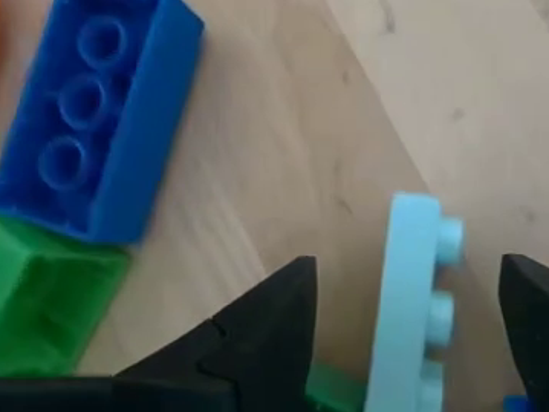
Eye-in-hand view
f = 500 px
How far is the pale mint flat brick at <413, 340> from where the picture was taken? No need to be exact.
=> 9 cm.
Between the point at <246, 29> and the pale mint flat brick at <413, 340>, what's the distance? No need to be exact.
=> roughly 10 cm
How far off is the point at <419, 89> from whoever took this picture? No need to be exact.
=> The camera is 12 cm from the point at <419, 89>.
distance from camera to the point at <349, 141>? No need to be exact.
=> It's roughly 13 cm from the lens.
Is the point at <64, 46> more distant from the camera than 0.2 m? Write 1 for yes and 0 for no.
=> 0
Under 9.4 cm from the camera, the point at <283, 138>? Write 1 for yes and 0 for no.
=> 0
